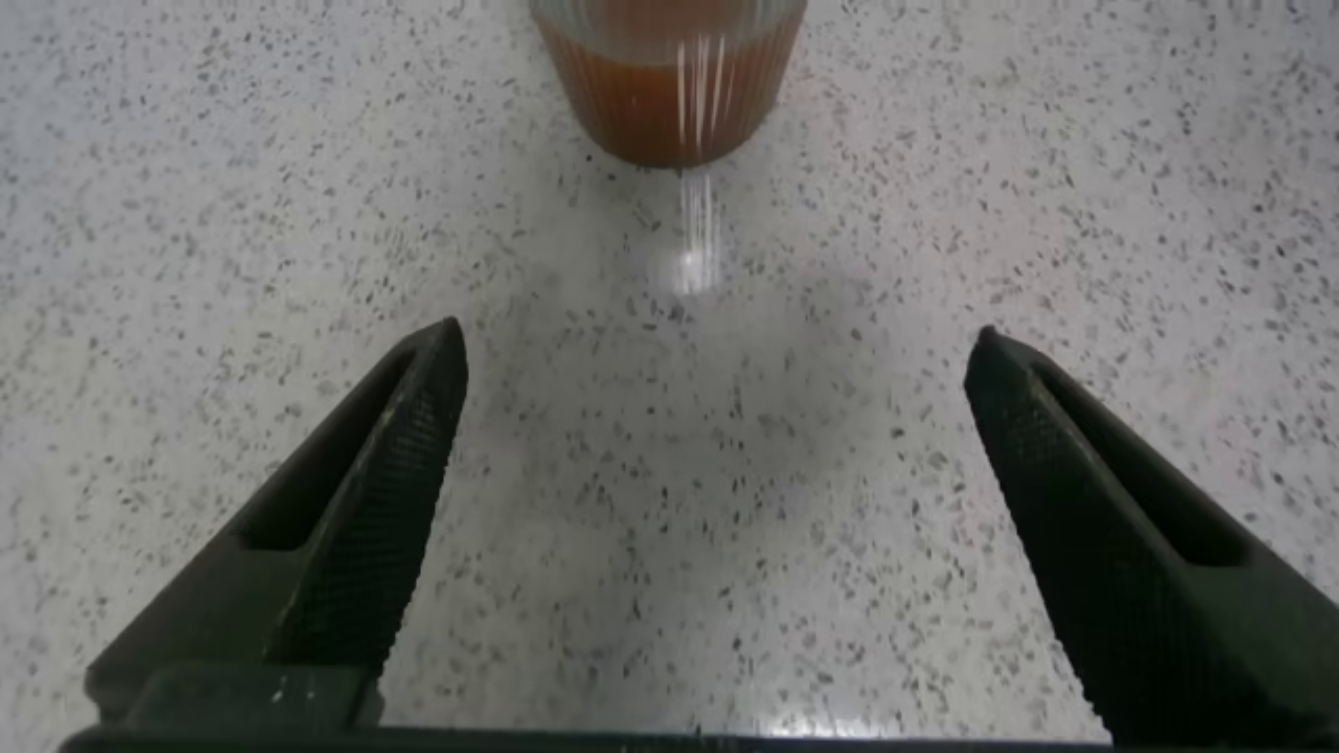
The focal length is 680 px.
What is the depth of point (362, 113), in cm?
22.8
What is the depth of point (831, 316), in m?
0.206
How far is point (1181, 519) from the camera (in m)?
0.081
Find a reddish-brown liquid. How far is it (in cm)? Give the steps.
Position in the image: (662, 134)
Opposite edges: (563, 83), (779, 83)
Size in the image = 779 - 563 = 216 px
True size ≈ 6.0 cm
Depth = focal length × true size / size in the image = 680 × 6.0 / 216 = 18.9 cm
